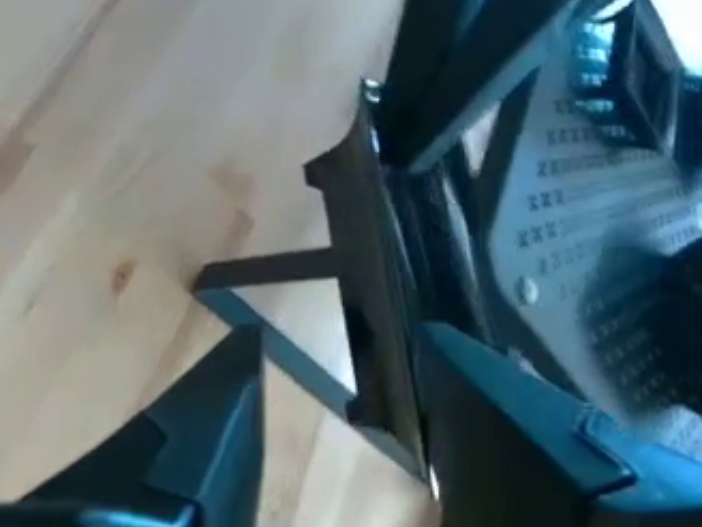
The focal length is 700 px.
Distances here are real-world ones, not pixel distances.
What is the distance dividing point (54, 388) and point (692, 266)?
0.941 ft

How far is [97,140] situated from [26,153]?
0.107 feet

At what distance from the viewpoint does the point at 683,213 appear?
0.384 metres

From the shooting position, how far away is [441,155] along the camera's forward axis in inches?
5.35

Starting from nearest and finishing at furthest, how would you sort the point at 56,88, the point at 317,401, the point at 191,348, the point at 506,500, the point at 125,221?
1. the point at 506,500
2. the point at 56,88
3. the point at 125,221
4. the point at 191,348
5. the point at 317,401

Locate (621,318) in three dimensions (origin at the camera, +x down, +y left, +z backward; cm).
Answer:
(2.3, -11.3, -30.3)

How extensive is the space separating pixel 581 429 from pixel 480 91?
6.9cm

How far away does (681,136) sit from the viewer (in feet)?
1.284

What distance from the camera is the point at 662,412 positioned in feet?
1.079

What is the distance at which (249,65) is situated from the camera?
35.7cm

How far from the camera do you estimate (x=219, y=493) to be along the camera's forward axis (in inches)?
2.65

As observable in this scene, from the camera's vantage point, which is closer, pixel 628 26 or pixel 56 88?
pixel 56 88

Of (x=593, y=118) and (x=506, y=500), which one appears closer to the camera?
(x=506, y=500)

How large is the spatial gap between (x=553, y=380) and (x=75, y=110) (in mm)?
218

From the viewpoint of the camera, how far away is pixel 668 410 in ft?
1.104

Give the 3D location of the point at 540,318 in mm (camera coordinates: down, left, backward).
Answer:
(19, -64, -247)

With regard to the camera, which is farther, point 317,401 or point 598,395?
point 317,401

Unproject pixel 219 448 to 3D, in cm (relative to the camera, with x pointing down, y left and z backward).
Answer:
(1.8, 1.3, -6.7)

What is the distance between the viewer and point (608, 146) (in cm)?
31.0

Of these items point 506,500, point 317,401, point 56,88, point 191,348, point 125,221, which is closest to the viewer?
point 506,500

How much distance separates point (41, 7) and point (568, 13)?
9.11 inches

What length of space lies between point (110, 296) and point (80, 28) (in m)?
0.115

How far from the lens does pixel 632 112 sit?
314mm
